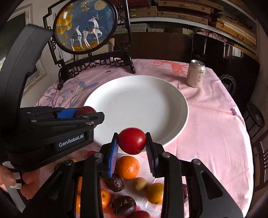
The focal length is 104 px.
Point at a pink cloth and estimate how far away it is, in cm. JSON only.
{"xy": [217, 125], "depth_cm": 19.5}
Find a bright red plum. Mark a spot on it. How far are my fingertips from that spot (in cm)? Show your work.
Where the fingertips would meet: at (133, 138), depth ≈ 12.9 cm
Bright red plum: at (132, 140), depth ≈ 10.1 cm
Forward = object depth − fingertip depth = 10.1 − 12.9 = -2.8 cm
Right of the fingertips ≈ -0.2 cm
Down from the fingertips ≈ -0.5 cm
Straight-line distance = √(forward² + right² + down²) = √((-2.8)² + (-0.2)² + (-0.5)²) = 2.9 cm
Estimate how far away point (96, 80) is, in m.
0.406
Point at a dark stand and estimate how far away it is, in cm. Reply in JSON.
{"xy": [86, 30], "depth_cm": 31.7}
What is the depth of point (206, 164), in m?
0.143
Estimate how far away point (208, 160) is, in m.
0.147
